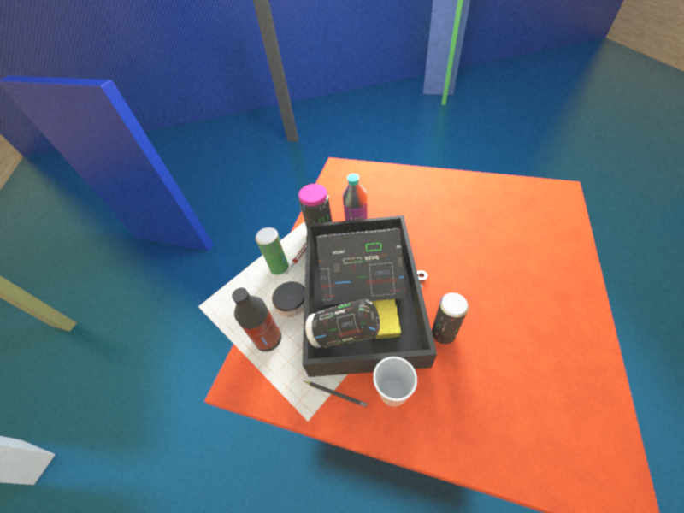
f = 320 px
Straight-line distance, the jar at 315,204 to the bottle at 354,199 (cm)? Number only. 10.1
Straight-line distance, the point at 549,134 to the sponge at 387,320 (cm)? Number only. 231.6
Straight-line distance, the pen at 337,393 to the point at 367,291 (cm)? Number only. 22.3
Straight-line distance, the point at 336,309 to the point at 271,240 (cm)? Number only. 24.2
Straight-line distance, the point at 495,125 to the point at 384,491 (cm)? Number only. 244.4
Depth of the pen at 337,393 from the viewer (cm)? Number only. 64.3
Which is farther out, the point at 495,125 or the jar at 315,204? point at 495,125
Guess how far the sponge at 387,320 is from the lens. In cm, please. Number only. 71.0
